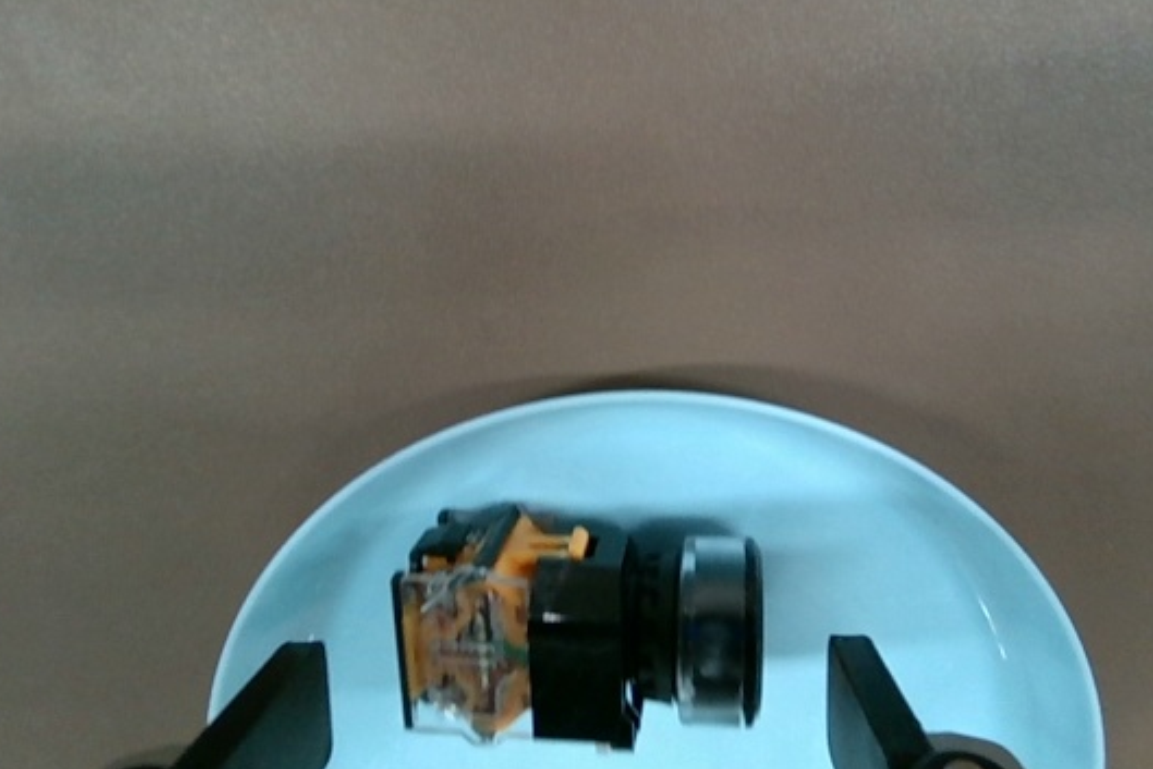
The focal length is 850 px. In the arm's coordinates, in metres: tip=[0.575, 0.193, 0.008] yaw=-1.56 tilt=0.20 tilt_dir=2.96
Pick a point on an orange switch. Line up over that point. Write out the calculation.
Orange switch: pixel (576, 643)
Going straight down, the gripper lands at: (583, 655)
Gap right in the image: about 0.001 m
Gap up in the image: about 0.014 m
Image right, in the arm's axes = (cos(yaw), sin(yaw)) = (cos(-1.56), sin(-1.56)) = (0.011, -1.000)
Image up, in the arm's axes = (-sin(yaw), cos(yaw)) = (1.000, 0.011)
Move = gap right * image right + gap up * image up = 0.001 * (0.011, -1.000) + 0.014 * (1.000, 0.011) = (0.014, -0.001) m
New position = tip + move = (0.575, 0.193) + (0.014, -0.001) = (0.589, 0.192) m
Length of the move = sqrt(0.014^2 + (-0.001)^2) = 0.014 m
Lined up before the move (within 0.02 m)? 0.014 < 0.02, so yes
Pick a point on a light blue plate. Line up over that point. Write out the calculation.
Light blue plate: pixel (914, 523)
Going straight down, the gripper lands at: (583, 655)
Gap right in the image: about 0.065 m
Gap up in the image: about 0.021 m
Image right, in the arm's axes = (cos(yaw), sin(yaw)) = (cos(-1.56), sin(-1.56)) = (0.011, -1.000)
Image up, in the arm's axes = (-sin(yaw), cos(yaw)) = (1.000, 0.011)
Move = gap right * image right + gap up * image up = 0.065 * (0.011, -1.000) + 0.021 * (1.000, 0.011) = (0.022, -0.065) m
New position = tip + move = (0.575, 0.193) + (0.022, -0.065) = (0.597, 0.128) m
Length of the move = sqrt(0.022^2 + (-0.065)^2) = 0.069 m
Lined up before the move (within 0.02 m)? 0.069 >= 0.02, so no
